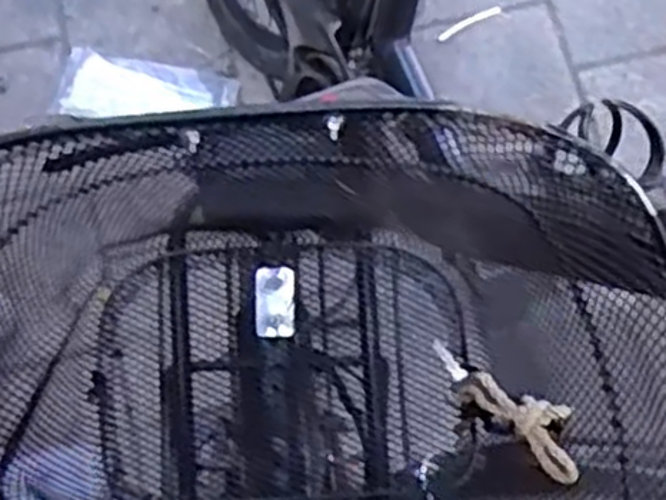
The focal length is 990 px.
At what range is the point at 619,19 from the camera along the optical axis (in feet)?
5.004

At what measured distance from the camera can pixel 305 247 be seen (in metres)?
0.659

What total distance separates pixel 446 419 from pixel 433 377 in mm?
30

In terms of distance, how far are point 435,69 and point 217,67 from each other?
13.13 inches

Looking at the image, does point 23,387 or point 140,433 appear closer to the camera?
point 23,387

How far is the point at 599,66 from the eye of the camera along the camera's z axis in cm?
151.1

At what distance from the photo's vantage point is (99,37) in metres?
1.522

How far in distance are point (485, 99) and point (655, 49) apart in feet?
0.894

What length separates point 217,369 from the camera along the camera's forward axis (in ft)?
2.136

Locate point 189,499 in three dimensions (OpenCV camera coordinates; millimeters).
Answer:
(-92, 159, 631)

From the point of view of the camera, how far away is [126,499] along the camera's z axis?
623mm

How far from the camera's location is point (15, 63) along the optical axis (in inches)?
58.07

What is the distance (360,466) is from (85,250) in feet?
0.766

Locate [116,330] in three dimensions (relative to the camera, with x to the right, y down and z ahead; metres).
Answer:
(-0.141, 0.052, 0.638)

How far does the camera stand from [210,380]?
649mm

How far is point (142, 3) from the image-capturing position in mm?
1552

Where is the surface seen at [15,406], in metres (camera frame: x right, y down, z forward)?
(-0.173, 0.085, 0.533)

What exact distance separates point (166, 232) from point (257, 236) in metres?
0.061

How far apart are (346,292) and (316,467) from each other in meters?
0.118

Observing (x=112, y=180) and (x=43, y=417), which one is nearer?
(x=112, y=180)

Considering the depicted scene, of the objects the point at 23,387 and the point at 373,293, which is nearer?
the point at 23,387
